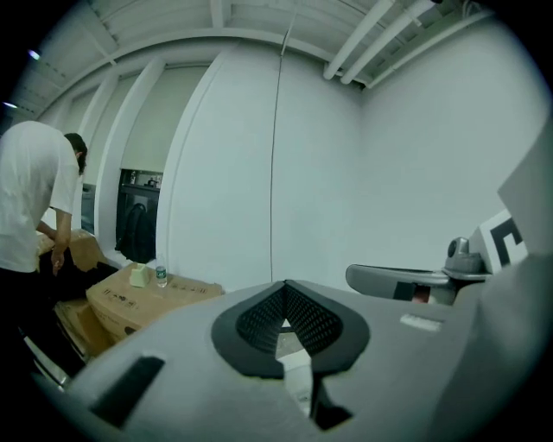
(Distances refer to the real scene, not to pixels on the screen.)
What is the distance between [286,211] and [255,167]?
387mm

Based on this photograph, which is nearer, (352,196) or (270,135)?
(270,135)

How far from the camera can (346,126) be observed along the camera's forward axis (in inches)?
38.64

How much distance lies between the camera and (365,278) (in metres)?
0.122

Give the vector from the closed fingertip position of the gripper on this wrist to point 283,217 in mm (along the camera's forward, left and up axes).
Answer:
(841, -20, 70)

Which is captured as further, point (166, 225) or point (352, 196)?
point (352, 196)

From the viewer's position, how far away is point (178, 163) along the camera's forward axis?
0.754m

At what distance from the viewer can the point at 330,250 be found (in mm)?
1056

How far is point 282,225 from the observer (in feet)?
3.135

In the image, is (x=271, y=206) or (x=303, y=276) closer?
(x=271, y=206)

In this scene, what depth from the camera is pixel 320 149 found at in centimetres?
95.5

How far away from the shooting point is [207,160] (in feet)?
2.634

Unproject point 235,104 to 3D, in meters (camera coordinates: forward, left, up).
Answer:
(0.781, 0.343, 0.889)

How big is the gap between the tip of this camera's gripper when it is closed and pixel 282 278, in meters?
0.975

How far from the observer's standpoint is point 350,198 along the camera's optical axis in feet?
3.442

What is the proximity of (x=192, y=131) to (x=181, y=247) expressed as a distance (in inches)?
34.06

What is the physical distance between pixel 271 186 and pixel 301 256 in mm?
593

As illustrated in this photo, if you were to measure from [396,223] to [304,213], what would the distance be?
650 mm

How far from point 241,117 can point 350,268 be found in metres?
1.122

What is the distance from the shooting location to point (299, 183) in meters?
0.948

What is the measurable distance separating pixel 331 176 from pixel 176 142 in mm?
1220

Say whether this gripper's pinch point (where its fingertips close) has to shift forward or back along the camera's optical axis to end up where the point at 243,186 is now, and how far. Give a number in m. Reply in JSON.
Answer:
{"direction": "forward", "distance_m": 0.764}

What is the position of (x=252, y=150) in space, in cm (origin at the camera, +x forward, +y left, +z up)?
(85.6, 19.4, 49.7)

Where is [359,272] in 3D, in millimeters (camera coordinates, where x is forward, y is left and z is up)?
(131, -91, -60)

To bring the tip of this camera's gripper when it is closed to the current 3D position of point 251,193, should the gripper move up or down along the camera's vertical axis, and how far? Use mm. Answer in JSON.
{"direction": "up", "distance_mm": 238}
